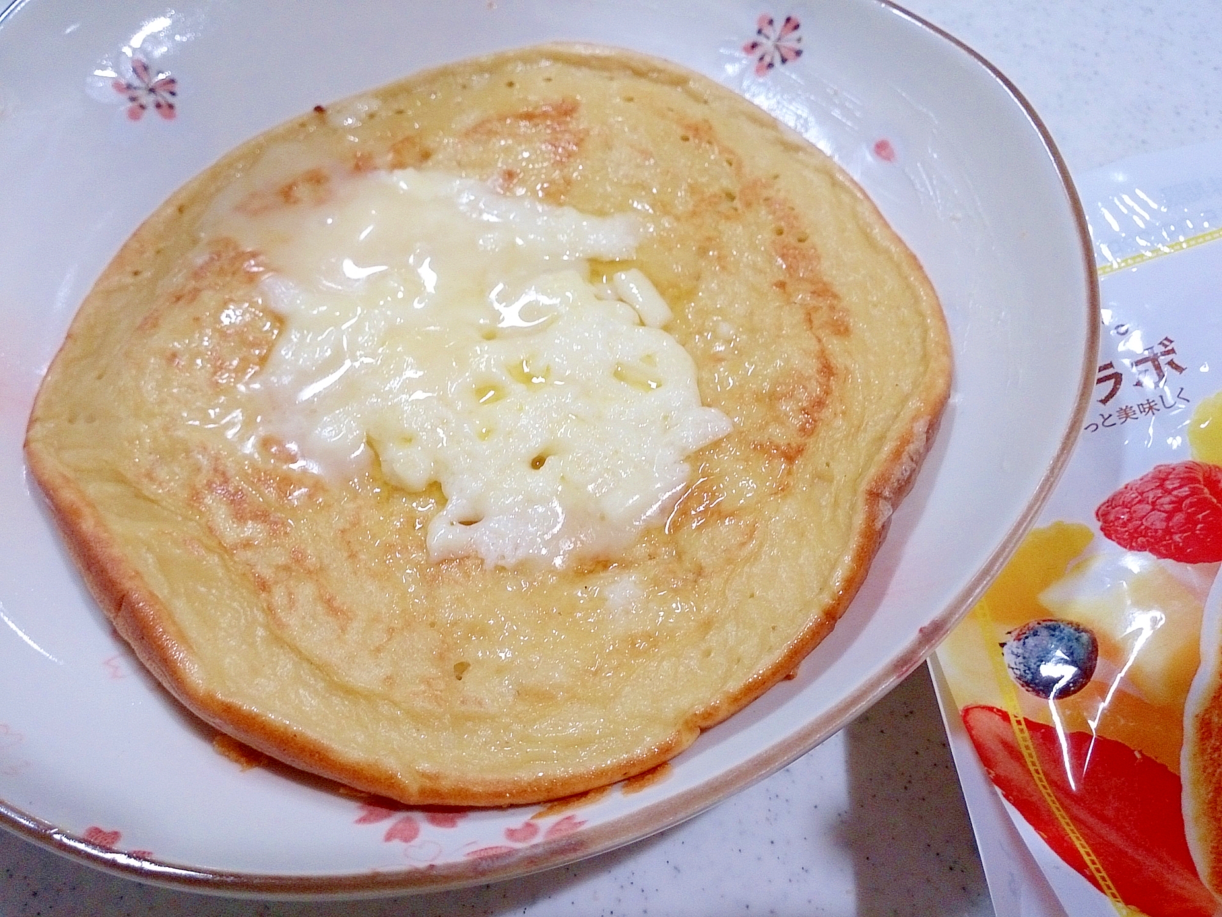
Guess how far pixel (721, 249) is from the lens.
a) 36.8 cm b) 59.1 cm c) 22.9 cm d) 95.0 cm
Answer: c
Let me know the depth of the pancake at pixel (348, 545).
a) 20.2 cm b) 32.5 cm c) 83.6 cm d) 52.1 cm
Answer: a
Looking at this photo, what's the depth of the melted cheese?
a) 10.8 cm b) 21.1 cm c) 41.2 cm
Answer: b
